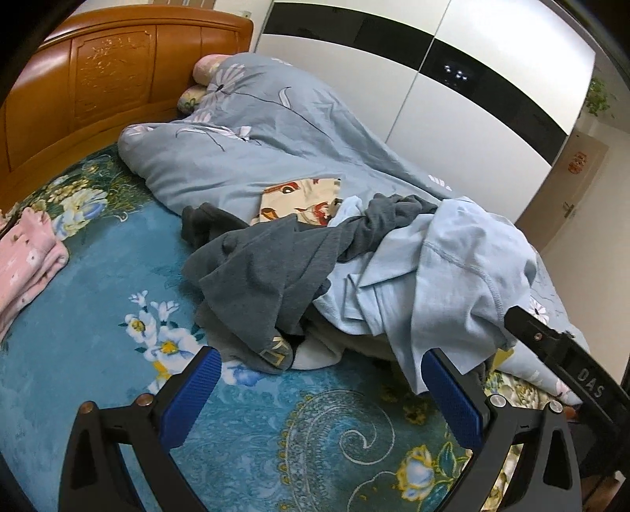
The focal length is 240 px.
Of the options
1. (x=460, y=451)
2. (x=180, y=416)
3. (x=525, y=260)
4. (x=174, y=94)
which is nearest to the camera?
(x=180, y=416)

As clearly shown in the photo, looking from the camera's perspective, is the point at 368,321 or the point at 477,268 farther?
the point at 368,321

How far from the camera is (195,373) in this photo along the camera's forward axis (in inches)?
3.30

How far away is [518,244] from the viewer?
0.199m

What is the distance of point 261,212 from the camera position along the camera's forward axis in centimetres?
37.7

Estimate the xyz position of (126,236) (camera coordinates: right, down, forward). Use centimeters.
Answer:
(-38.5, -7.7, 36.8)

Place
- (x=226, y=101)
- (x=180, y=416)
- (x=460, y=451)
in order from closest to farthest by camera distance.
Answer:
(x=180, y=416), (x=460, y=451), (x=226, y=101)

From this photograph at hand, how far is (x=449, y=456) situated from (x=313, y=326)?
0.309 metres

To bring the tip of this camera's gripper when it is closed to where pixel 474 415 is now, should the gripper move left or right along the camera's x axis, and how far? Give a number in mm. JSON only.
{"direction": "right", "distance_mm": 54}

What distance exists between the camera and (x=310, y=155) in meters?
0.735

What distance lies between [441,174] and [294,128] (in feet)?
3.512

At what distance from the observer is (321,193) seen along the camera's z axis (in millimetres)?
425

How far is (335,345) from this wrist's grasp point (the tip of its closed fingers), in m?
0.201

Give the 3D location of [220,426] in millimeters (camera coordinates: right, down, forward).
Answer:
(-118, 183, 233)

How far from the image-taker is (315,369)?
322 mm

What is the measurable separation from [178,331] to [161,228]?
238 mm

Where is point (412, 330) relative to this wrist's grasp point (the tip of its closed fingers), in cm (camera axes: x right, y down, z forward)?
(9.3, 2.0, 9.2)

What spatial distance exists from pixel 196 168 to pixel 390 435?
23.21 inches

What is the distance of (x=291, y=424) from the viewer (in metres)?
0.260

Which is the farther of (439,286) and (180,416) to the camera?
(439,286)

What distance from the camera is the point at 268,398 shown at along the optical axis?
277 millimetres

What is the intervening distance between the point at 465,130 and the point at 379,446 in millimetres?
1580

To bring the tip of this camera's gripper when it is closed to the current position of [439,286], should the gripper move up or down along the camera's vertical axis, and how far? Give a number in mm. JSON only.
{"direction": "up", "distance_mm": 24}

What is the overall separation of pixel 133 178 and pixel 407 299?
0.718 meters

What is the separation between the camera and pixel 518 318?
0.410 ft

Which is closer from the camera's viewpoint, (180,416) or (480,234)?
(180,416)

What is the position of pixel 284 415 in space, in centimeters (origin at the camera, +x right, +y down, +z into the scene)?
(-4.2, 17.7, 26.6)
